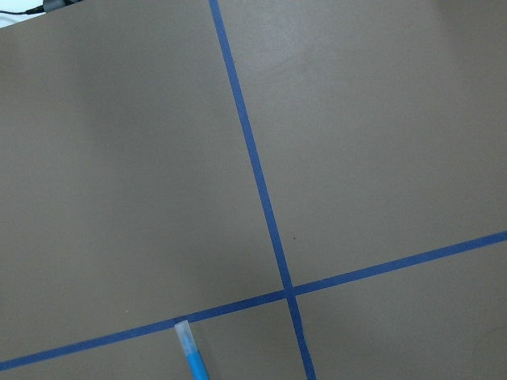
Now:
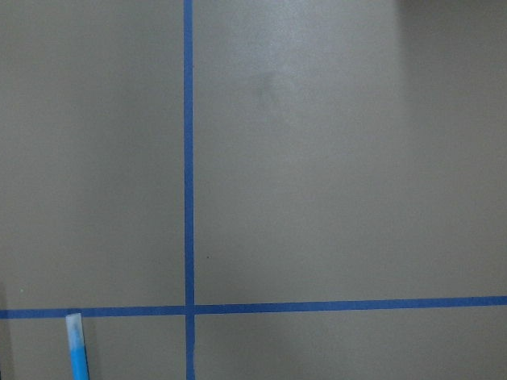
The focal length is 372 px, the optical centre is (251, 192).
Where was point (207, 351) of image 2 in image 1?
[316, 328]
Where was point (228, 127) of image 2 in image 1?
[282, 110]
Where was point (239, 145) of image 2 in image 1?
[297, 124]
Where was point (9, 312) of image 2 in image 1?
[119, 335]
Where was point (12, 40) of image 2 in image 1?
[60, 81]
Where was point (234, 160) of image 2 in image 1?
[296, 140]
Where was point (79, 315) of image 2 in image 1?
[186, 321]
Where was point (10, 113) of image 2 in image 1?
[74, 149]
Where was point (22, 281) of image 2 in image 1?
[124, 303]
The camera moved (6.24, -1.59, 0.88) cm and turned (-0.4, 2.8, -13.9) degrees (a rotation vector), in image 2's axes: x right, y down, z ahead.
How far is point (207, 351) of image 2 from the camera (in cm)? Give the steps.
In image 1: (316, 328)
Lens distortion: small
Corrected for the turn = (316, 328) rotated by (0.4, -2.8, 13.9) degrees = (264, 334)
Disparity in x = 264 - 207 = 57 px
Pixels from centre = 264 - 251 = 13 px
Depth = (focal length × move right - pixels from centre × move ahead) / disparity = (372 × 6.24 - 13 × 0.88) / 57 = (2321.28 - 11.44) / 57 = 2309.84 / 57 = 40.5 cm
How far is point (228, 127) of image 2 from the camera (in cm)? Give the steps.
In image 1: (282, 110)
Lens distortion: small
Corrected for the turn = (282, 110) rotated by (0.4, -2.8, 13.9) degrees = (283, 115)
Disparity in x = 283 - 228 = 55 px
Pixels from centre = 283 - 251 = 32 px
Depth = (focal length × move right - pixels from centre × move ahead) / disparity = (372 × 6.24 - 32 × 0.88) / 55 = (2321.28 - 28.16) / 55 = 2293.12 / 55 = 41.7 cm
